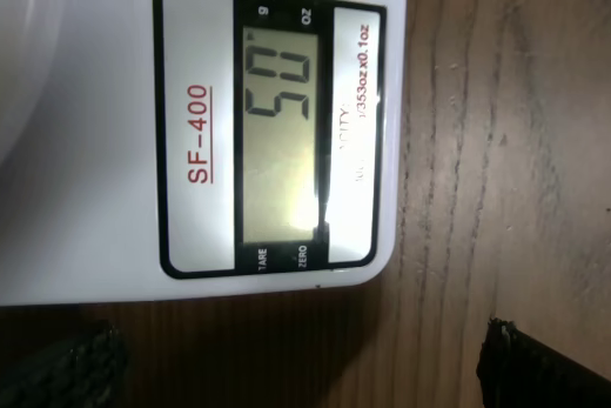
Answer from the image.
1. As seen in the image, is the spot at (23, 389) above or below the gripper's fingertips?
The spot at (23, 389) appears below the gripper's fingertips in the image.
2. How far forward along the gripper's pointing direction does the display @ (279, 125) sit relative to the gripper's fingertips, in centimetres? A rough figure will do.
2 cm.
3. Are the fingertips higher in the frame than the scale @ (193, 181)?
No.
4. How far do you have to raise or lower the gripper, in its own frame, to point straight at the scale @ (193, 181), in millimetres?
You'd move 39 mm up.
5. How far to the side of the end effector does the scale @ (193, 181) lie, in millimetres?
From here, 26 mm left.
